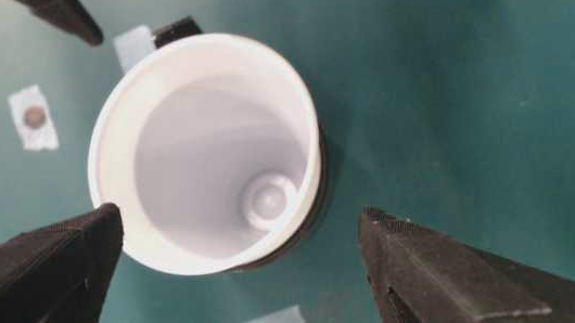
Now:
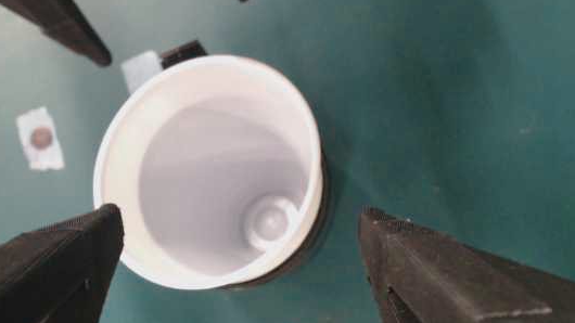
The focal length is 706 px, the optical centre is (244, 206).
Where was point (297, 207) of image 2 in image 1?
[296, 187]
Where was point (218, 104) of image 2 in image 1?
[213, 84]
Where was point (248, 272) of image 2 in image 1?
[249, 255]
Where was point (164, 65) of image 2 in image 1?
[156, 43]
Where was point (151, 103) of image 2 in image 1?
[145, 85]
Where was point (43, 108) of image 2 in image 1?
[36, 87]
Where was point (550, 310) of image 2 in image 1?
on the gripper
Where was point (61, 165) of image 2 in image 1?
[55, 144]
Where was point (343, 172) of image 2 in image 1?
[341, 148]
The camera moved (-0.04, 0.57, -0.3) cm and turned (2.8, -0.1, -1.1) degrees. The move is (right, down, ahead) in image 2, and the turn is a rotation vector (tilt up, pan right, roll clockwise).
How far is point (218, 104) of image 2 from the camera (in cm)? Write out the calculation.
In image 1: (213, 84)
Lens distortion: small
Without the rotation = (213, 84) rotated by (-2.8, 0.1, 1.1) degrees = (216, 119)
Disparity in y = 119 - 104 = 15 px
Pixels from centre = 119 - 206 = -87 px
Depth = (focal length * move down - pixels from centre * move ahead) / disparity = (706 * 0.57 - (-87) * (-0.3)) / 15 = (402.42 - 26.1) / 15 = 376.32 / 15 = 25.1 cm
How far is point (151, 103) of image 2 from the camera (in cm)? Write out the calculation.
In image 1: (145, 85)
Lens distortion: small
Without the rotation = (145, 85) rotated by (-2.8, 0.1, 1.1) degrees = (149, 118)
Disparity in y = 118 - 103 = 15 px
Pixels from centre = 118 - 206 = -88 px
Depth = (focal length * move down - pixels from centre * move ahead) / disparity = (706 * 0.57 - (-88) * (-0.3)) / 15 = (402.42 - 26.4) / 15 = 376.02 / 15 = 25.1 cm
